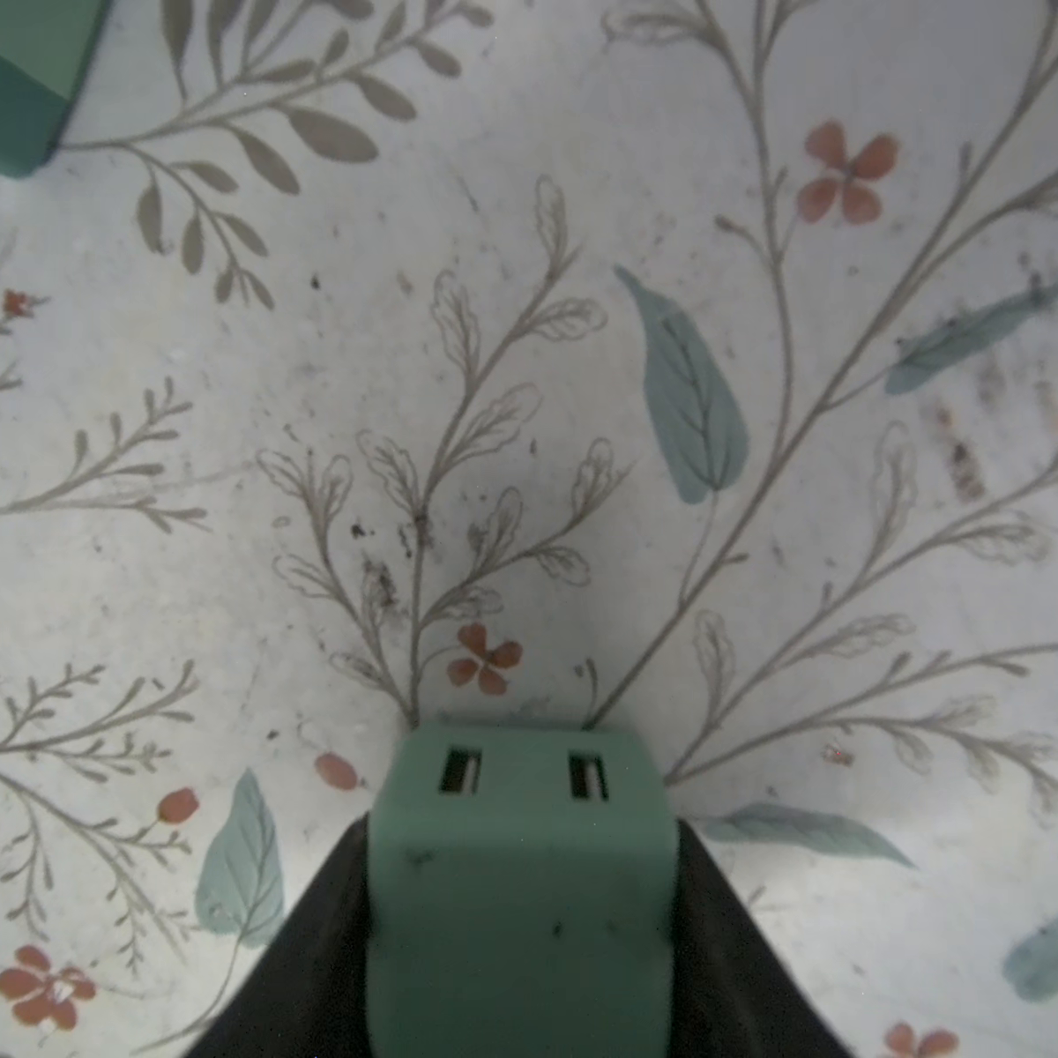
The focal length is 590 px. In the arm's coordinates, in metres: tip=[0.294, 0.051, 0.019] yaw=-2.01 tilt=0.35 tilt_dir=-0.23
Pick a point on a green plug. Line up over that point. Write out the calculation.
Green plug: at (519, 916)
Spot straight below the gripper: (514, 854)
Error right in the image ≈ 0.002 m
Error up in the image ≈ 0.005 m, ignoring height (the point only appears below the landing spot because of the viewpoint)
Image right, in the arm's axes = (cos(yaw), sin(yaw)) = (cos(-2.01), sin(-2.01)) = (-0.425, -0.905)
Image up, in the arm's axes = (-sin(yaw), cos(yaw)) = (0.905, -0.425)
Move = error right × image right + error up × image up = 0.002 × (-0.425, -0.905) + 0.005 × (0.905, -0.425) = (0.004, -0.004) m
Target = tip + move = (0.294, 0.051) + (0.004, -0.004) = (0.298, 0.047) m
Length of the move = √(0.004² + (-0.004)²) = 0.006 m
Lined up already (within 0.02 m)? 0.006 < 0.02, so yes
